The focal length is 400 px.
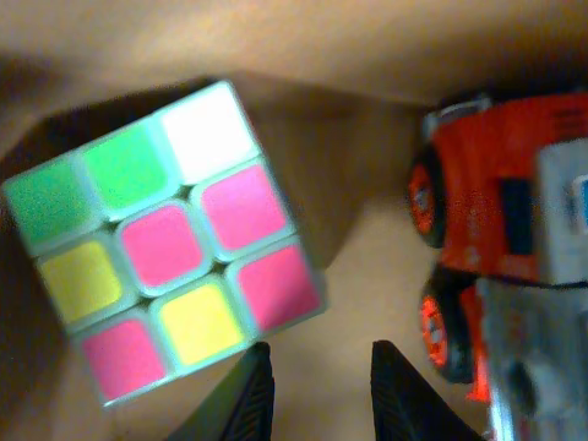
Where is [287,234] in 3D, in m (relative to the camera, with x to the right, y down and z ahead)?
(-0.001, 0.003, 0.086)

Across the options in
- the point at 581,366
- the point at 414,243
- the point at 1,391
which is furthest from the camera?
the point at 414,243

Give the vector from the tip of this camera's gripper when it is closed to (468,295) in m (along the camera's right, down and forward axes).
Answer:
(0.041, -0.013, 0.011)

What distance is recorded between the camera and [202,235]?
0.09m

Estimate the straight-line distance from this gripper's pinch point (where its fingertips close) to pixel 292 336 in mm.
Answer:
52

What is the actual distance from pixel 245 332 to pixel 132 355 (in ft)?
0.08

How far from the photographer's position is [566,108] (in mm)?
91

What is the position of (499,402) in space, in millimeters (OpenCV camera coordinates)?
(49, 44, 91)

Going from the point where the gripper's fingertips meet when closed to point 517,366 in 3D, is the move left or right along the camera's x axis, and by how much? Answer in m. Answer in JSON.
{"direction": "right", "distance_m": 0.043}

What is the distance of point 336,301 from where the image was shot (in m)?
0.14

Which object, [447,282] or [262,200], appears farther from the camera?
[447,282]

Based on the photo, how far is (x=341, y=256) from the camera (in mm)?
144

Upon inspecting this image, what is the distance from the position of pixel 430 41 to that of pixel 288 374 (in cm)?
11.9

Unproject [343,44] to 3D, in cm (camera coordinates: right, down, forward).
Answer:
(1.0, -3.6, 8.0)

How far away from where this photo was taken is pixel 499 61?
0.09 m

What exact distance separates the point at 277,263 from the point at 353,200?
0.06m

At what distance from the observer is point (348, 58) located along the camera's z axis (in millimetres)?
87

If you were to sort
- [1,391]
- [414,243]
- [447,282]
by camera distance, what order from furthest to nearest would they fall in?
[414,243] > [447,282] > [1,391]

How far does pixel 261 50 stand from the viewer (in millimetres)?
82

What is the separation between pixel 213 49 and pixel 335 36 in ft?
0.08

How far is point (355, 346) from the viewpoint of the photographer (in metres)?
0.14

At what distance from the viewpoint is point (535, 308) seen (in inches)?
3.14

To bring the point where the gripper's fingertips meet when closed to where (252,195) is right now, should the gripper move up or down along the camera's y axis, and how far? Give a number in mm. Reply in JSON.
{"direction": "up", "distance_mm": 39}

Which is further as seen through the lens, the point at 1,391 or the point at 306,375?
the point at 306,375

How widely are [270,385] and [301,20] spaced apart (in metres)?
0.08
